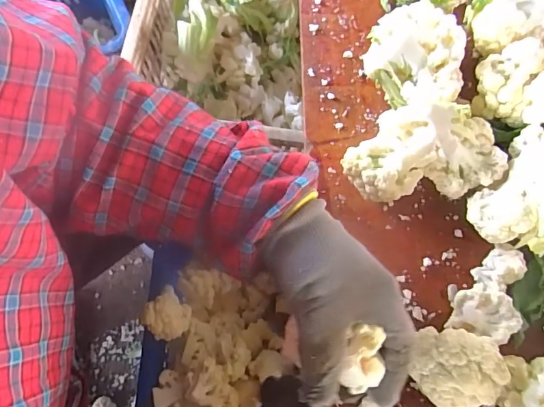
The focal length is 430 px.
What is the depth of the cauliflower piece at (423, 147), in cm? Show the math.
Endpoints: (341, 165), (506, 154)
Actual size ~ 16.1 cm
Size in pixels = sqrt((506 - 341)**2 + (165 - 154)**2) = 165 px
Depth = focal length * actual size / size in pixels = 430 * 16.1 / 165 = 42.0 cm
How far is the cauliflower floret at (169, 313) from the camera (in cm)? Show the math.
Endpoints: (149, 301), (180, 336)
Actual size ~ 5.0 cm
Size in pixels = sqrt((180 - 149)**2 + (336 - 301)**2) = 47 px
Depth = focal length * actual size / size in pixels = 430 * 5.0 / 47 = 45.7 cm
